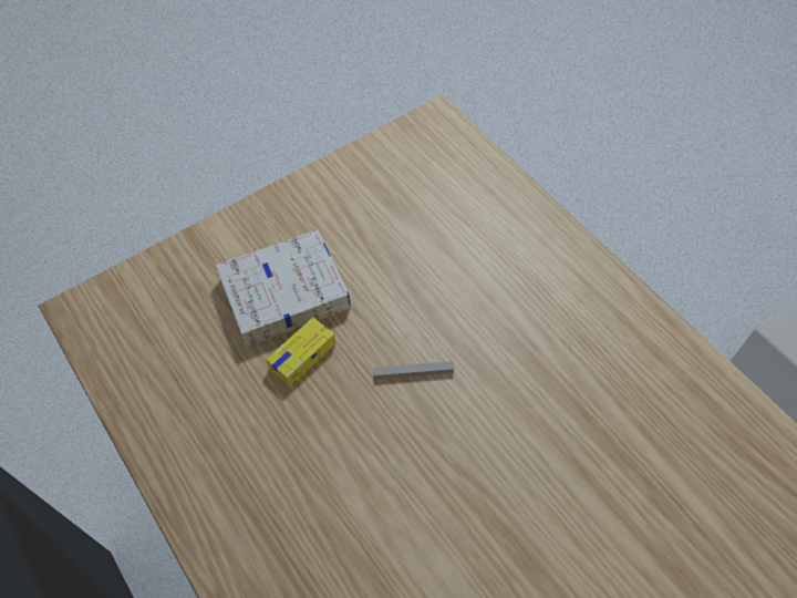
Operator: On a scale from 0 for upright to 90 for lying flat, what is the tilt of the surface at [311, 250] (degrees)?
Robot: about 90 deg
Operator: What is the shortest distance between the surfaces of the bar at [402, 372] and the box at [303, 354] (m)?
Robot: about 0.069 m
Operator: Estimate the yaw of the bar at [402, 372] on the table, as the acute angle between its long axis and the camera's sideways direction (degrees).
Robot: about 5 deg
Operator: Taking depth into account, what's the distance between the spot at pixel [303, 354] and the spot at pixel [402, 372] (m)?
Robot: about 0.134 m
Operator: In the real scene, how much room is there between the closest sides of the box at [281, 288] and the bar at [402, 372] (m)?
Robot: about 0.107 m
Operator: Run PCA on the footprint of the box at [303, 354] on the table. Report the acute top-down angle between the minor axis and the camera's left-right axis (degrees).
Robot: about 43 deg
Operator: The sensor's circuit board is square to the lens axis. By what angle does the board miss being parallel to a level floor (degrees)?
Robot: about 32 deg
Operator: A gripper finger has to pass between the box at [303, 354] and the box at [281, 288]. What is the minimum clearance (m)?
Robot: about 0.008 m
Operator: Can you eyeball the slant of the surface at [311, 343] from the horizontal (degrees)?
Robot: about 1 deg
